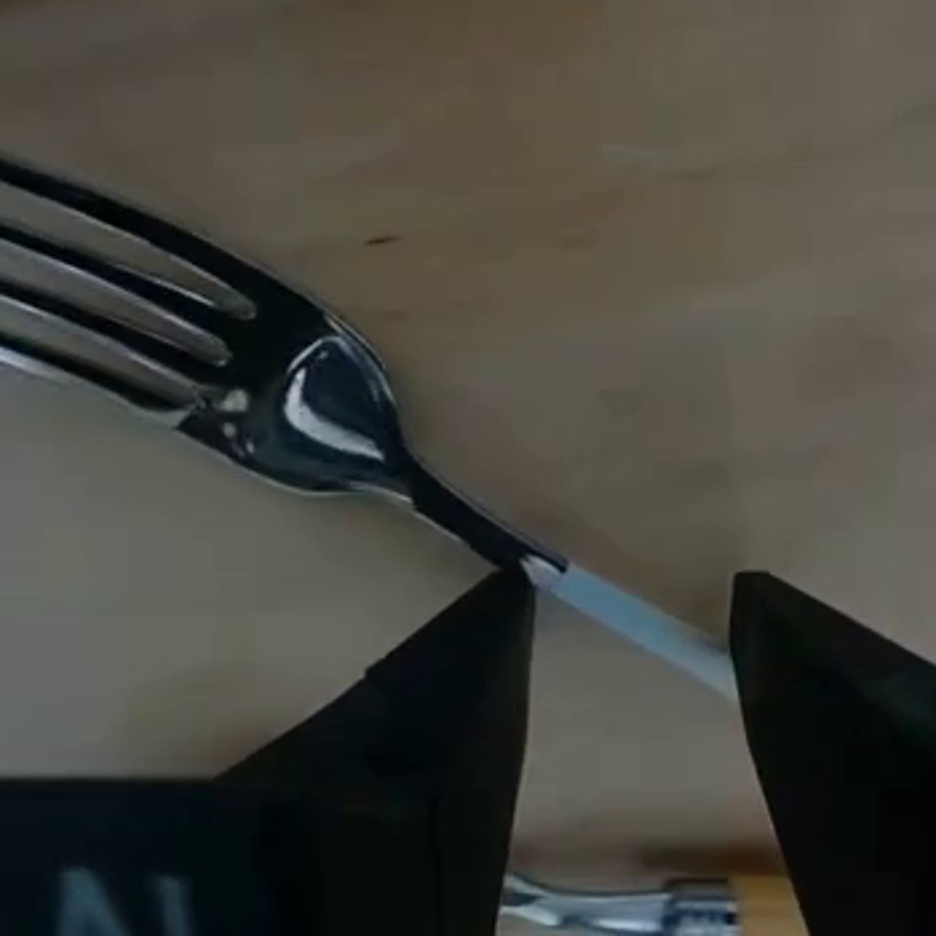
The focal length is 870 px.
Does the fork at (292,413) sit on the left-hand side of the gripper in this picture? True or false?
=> True
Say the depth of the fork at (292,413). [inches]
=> 3.7 inches
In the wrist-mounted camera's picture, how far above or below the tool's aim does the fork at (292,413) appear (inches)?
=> 1.1 inches up
